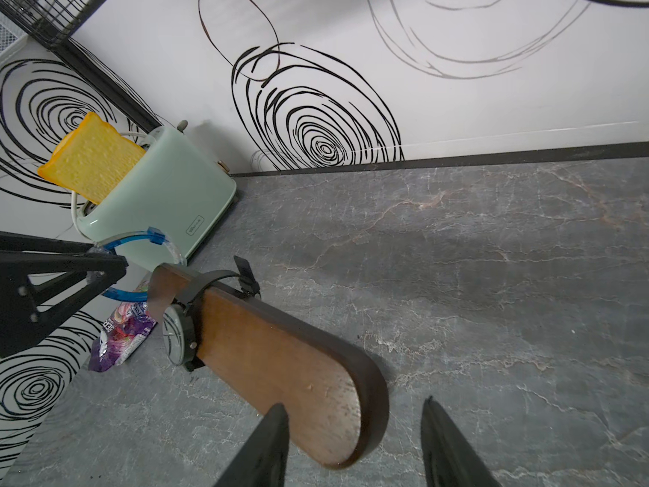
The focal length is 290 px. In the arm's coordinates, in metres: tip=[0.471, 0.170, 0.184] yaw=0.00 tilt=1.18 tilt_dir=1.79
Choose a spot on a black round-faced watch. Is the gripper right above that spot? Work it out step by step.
Black round-faced watch: at (179, 326)
Going straight down, the gripper lands at: (464, 458)
Offset right in the image ≈ -0.135 m
Offset up in the image ≈ 0.060 m
Image right, in the arm's axes = (cos(yaw), sin(yaw)) = (cos(0.00), sin(0.00)) = (1.000, 0.000)
Image up, in the arm's axes = (-sin(yaw), cos(yaw)) = (0.000, 1.000)
Move = offset right × image right + offset up × image up = -0.135 × (1.000, 0.000) + 0.060 × (0.000, 1.000) = (-0.135, 0.060) m
Goal = tip + move = (0.471, 0.170) + (-0.135, 0.060) = (0.336, 0.230) m
Length of the move = √((-0.135)² + 0.060²) = 0.148 m
Lined up (within 0.02 m)? 0.148 ≥ 0.02, so no
